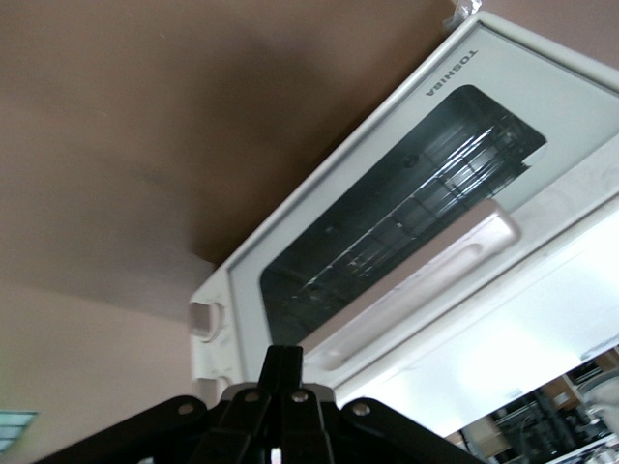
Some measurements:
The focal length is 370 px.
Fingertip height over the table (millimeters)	212
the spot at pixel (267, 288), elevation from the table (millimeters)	88
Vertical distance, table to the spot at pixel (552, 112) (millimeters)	142
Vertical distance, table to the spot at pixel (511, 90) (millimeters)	109
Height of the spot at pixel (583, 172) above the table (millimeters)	184
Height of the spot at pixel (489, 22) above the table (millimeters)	48
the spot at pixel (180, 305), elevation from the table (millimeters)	0
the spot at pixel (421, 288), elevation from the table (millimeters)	191
